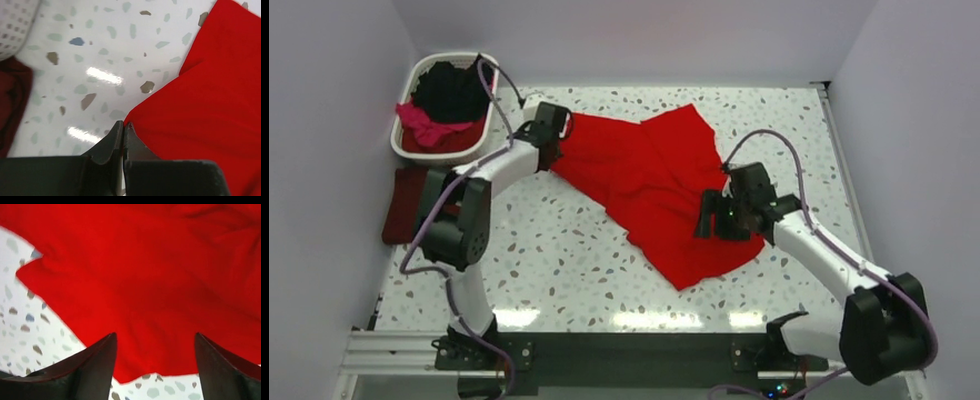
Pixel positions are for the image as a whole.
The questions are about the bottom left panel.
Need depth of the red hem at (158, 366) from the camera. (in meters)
0.235 m
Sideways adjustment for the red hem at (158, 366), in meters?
right: 0.003 m
